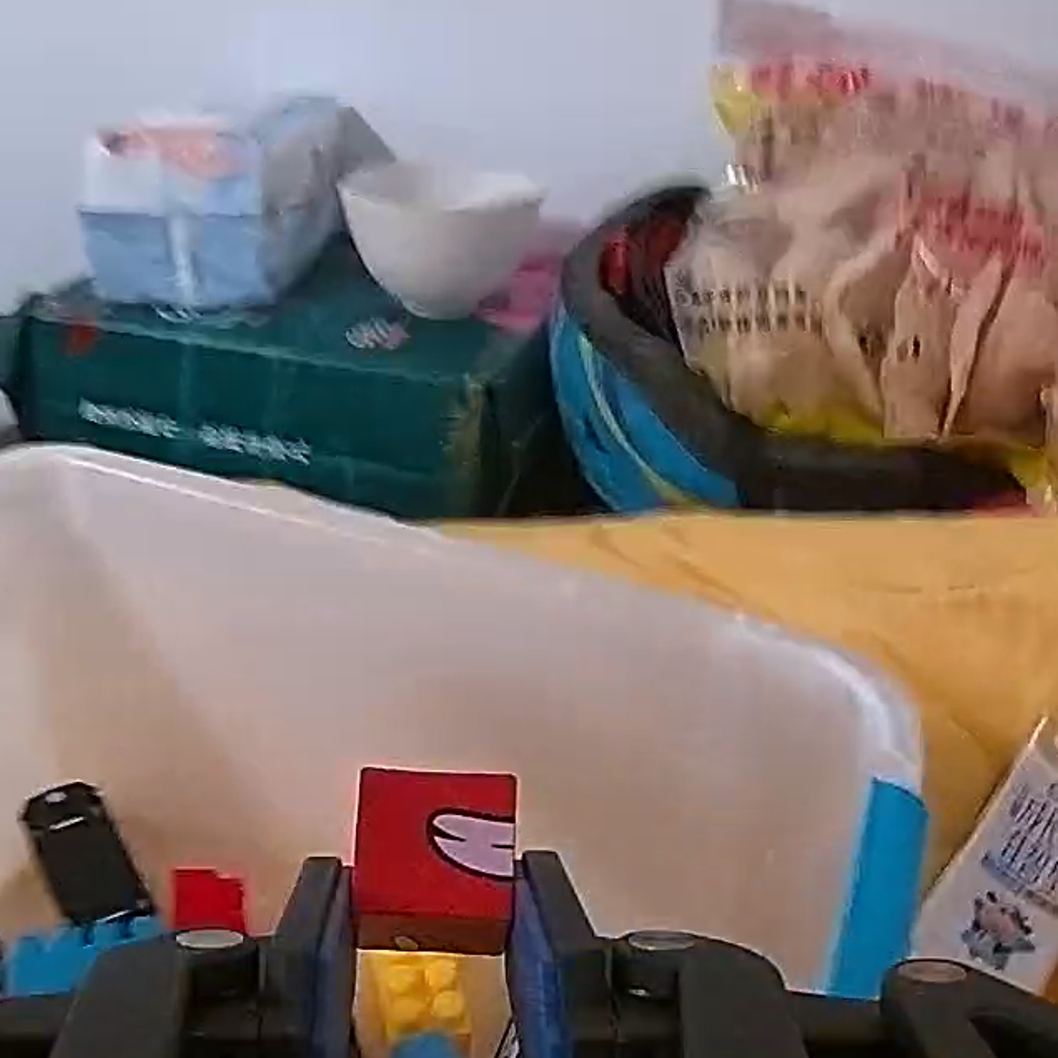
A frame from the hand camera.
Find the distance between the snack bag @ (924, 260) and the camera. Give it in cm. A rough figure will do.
46 centimetres
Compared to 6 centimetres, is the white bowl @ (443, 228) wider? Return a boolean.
True
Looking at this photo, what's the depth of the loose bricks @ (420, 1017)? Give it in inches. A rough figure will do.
13 inches
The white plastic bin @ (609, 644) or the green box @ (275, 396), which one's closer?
The white plastic bin
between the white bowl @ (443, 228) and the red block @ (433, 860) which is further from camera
The white bowl
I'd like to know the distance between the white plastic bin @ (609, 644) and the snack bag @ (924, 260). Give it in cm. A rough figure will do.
26 centimetres
